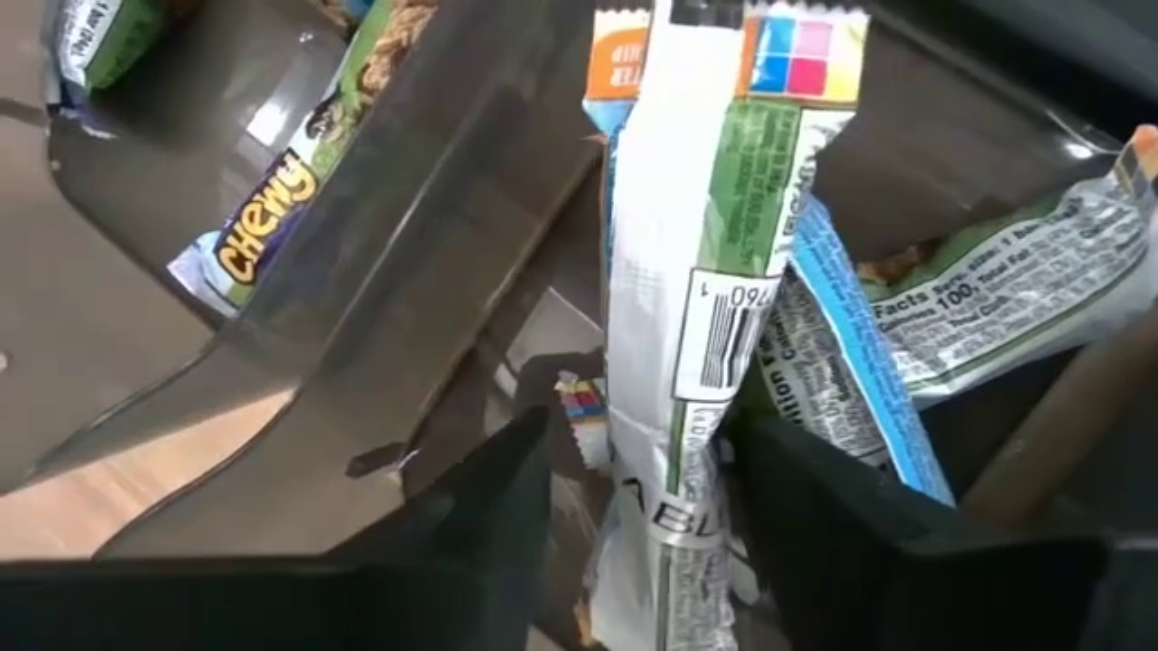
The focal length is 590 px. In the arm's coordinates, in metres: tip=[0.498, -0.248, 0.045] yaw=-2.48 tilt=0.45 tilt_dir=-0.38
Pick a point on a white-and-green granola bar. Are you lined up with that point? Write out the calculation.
White-and-green granola bar: pixel (697, 272)
Spot straight below the gripper: (645, 427)
Error right in the picture: about 0.010 m
Error up in the picture: about 0.026 m
Picture right, in the arm's axes = (cos(yaw), sin(yaw)) = (cos(-2.48), sin(-2.48)) = (-0.789, -0.614)
Picture up, in the arm's axes = (-sin(yaw), cos(yaw)) = (0.614, -0.789)
Move = error right * picture right + error up * picture up = 0.010 * (-0.789, -0.614) + 0.026 * (0.614, -0.789) = (0.008, -0.027) m
Target = tip + move = (0.498, -0.248) + (0.008, -0.027) = (0.506, -0.275) m
Length of the move = sqrt(0.008^2 + (-0.027)^2) = 0.028 m
Lined up (within 0.02 m)? 0.028 >= 0.02, so no
